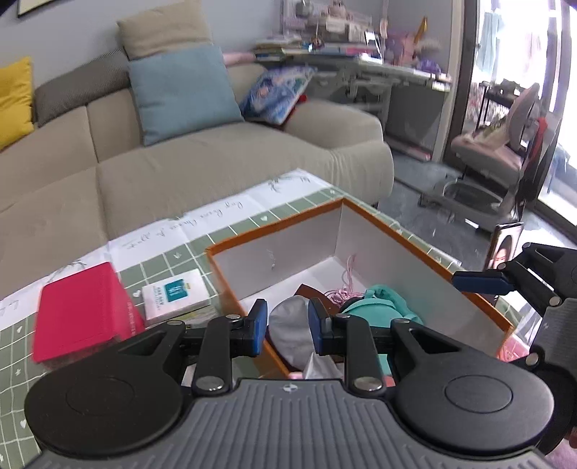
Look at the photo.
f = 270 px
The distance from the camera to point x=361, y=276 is 40.0 centimeters.
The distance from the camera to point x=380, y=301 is 30.0 centimeters.
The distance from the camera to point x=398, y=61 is 147.4 centimeters.
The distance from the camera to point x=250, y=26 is 114.0 centimeters.
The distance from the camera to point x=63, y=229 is 49.8 centimeters.
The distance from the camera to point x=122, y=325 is 22.8 centimeters.
